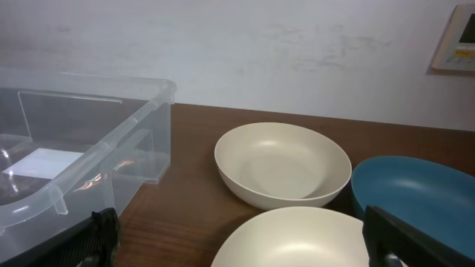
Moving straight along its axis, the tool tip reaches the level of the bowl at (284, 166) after 0.280 m.
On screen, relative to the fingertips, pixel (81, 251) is lower.
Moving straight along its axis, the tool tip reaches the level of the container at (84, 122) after 0.309 m.
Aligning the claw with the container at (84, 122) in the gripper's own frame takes 0.262 m left and 0.085 m down.
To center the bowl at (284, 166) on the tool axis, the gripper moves 0.082 m right and 0.153 m down.
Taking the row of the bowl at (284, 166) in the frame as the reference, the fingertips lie below it.
